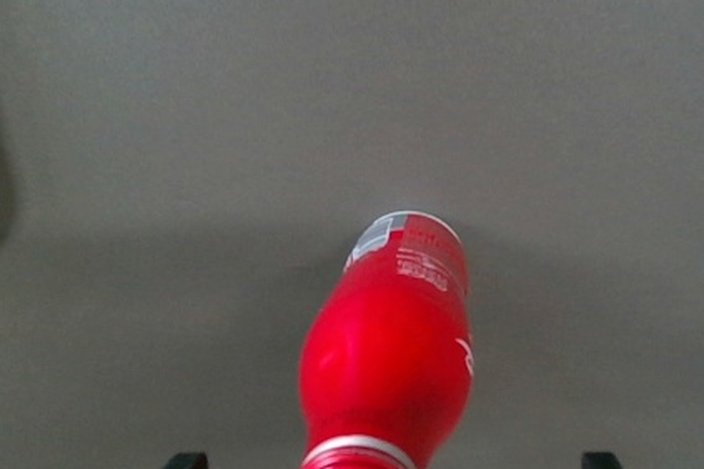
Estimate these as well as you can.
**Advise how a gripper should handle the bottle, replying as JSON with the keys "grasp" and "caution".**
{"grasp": "Close the jaws on opposite sides of the bottle's body or neck, keeping it centred between them.", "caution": "Use a moderate, even grip, since the rounded surface may slip or roll."}

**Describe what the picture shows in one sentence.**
A red bottle with white markings is seen from its neck end against a plain grey surface, with dark gripper tips just visible at the bottom edge.

**What's the camera depth reading for the coke bottle at (385,378) in centimetres? No need to be exact. Leave out the unit.**
15

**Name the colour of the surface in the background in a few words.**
Plain grey

